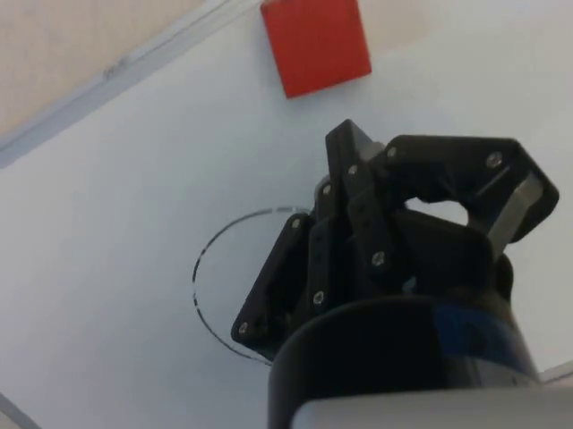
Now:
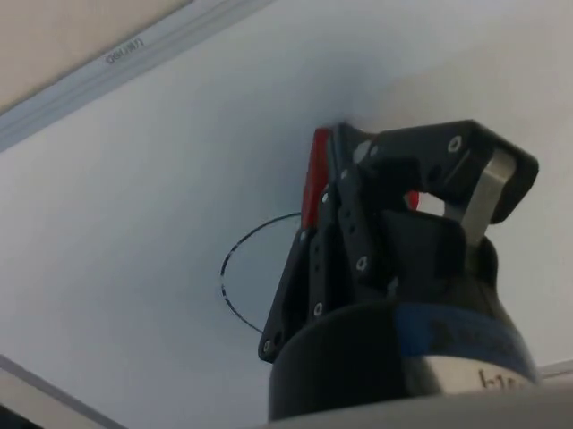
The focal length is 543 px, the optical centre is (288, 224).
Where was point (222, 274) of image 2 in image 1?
[193, 281]
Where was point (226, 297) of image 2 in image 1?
[197, 307]
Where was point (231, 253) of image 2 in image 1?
[201, 257]
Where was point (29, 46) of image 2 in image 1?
[45, 64]
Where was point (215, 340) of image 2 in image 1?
[186, 357]
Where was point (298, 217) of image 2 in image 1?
[257, 217]
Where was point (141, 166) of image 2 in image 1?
[127, 169]
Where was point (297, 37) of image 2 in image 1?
[249, 54]
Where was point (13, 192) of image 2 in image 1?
[18, 197]
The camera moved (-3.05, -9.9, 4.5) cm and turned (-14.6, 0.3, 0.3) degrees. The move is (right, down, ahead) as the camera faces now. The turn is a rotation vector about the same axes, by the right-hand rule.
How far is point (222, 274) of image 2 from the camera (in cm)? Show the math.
Same point in image 1: (193, 281)
Lens distortion: small
Corrected for the turn = (193, 281) rotated by (14.6, -0.3, -0.3) degrees = (189, 142)
Shift in y = 142 - 274 = -132 px
Pixels from centre = 142 - 224 = -82 px
Depth = (focal length * move down - pixels from centre * move ahead) / shift = (543 * (-9.9) - (-82) * 4.5) / (-132) = (-5375.7 - (-369)) / (-132) = -5006.7 / (-132) = 37.9 cm
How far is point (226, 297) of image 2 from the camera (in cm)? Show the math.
Same point in image 1: (197, 307)
Lens distortion: small
Corrected for the turn = (197, 307) rotated by (14.6, -0.3, -0.3) degrees = (195, 168)
Shift in y = 168 - 297 = -129 px
Pixels from centre = 168 - 224 = -56 px
Depth = (focal length * move down - pixels from centre * move ahead) / shift = (543 * (-9.9) - (-56) * 4.5) / (-129) = (-5375.7 - (-252)) / (-129) = -5123.7 / (-129) = 39.7 cm
